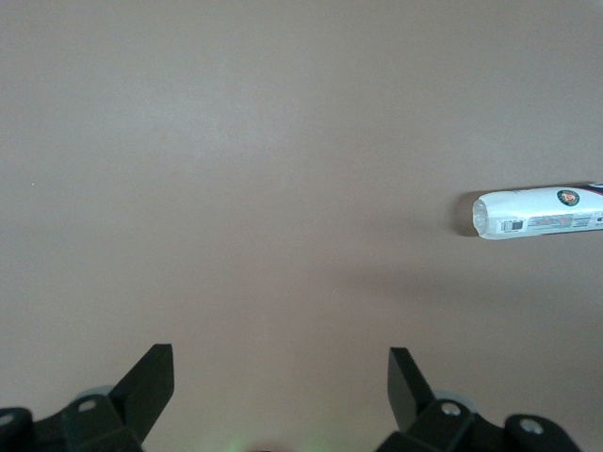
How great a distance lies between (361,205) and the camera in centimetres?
61.7

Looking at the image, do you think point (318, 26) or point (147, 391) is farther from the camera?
point (318, 26)

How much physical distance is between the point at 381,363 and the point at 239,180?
1.367 ft

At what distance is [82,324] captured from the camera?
67.6 centimetres

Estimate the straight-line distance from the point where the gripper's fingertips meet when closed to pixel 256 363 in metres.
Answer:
0.551

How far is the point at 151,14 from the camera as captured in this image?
0.575 meters

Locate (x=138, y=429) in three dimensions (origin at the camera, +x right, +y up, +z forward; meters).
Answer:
(-0.057, -0.069, 0.126)

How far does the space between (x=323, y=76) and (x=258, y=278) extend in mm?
355

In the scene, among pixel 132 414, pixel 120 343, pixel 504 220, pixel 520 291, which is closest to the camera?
pixel 132 414

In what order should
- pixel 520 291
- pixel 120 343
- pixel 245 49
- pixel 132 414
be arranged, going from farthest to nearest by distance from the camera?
pixel 120 343 → pixel 520 291 → pixel 245 49 → pixel 132 414

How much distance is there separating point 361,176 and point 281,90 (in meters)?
0.190

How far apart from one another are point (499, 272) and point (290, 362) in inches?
15.92

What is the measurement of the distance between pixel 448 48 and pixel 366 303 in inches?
17.28

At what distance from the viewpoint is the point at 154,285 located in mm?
657

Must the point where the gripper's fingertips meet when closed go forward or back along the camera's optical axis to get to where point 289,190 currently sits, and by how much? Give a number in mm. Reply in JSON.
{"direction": "forward", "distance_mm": 453}

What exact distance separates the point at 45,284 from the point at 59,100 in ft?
1.082

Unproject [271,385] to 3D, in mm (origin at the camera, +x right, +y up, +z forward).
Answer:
(-61, -292, 684)

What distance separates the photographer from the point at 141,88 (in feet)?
1.953

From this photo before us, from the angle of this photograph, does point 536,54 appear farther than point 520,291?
No

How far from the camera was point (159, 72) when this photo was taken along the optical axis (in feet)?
1.934

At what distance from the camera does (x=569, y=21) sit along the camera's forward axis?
21.83 inches

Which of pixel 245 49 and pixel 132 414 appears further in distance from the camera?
pixel 245 49

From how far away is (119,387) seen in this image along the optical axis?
0.117 m

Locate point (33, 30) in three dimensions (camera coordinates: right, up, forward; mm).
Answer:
(-436, 321, 585)

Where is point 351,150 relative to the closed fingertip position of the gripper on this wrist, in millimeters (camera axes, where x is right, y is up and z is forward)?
(88, 194, 437)

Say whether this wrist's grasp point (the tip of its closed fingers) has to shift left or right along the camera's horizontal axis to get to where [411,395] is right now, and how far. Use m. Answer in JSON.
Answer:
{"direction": "right", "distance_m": 0.044}

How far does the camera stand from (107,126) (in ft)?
1.995
